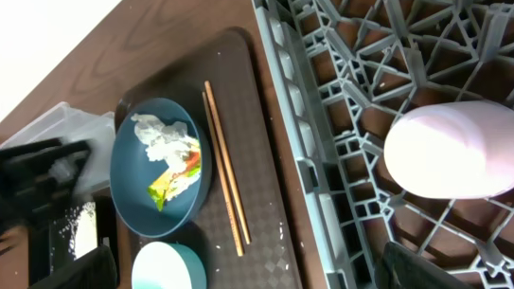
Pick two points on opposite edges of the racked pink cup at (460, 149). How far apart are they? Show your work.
Actual size: about 5.8 cm
Edges: (460, 102), (460, 198)
Size in the image = 198 - 102 = 96 px
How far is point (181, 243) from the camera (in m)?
0.464
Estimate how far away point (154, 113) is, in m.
0.474
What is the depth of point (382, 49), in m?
0.319
